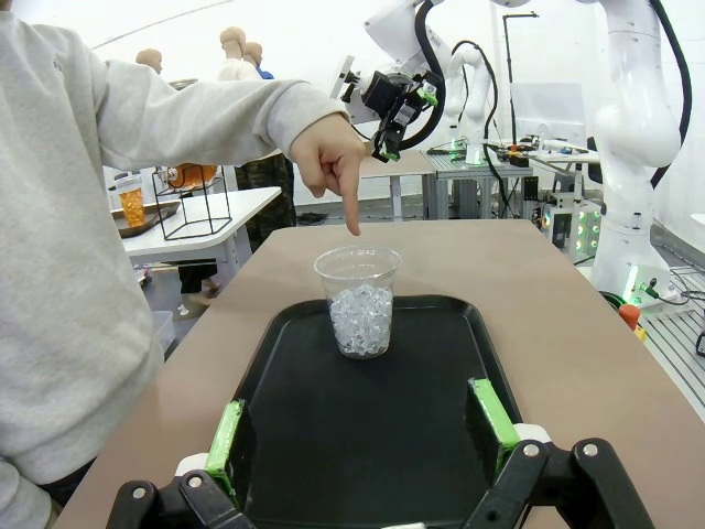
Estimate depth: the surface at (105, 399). About 36.2 cm.
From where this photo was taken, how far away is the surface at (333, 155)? That's 42.4 cm.
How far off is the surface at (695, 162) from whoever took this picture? The depth is 220.5 cm.
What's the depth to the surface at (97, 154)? It's 40.9 cm away.
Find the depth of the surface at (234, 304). I'd estimate 57.7 cm.
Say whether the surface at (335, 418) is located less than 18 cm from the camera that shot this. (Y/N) N.
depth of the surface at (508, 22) The depth is 329.3 cm.
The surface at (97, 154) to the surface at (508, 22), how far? About 428.2 cm.
